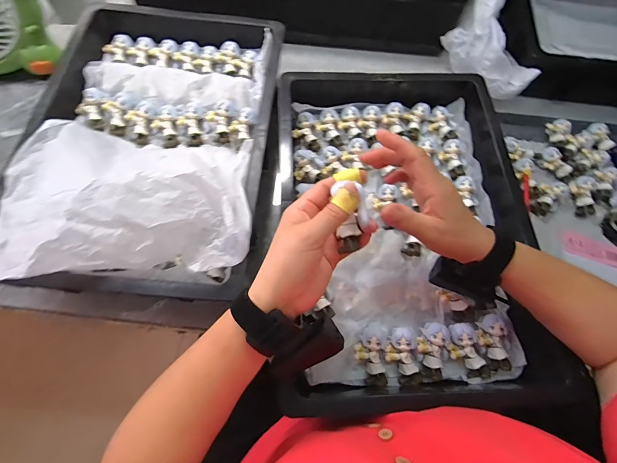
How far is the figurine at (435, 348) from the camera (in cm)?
38.0
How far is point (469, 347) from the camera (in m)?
0.366
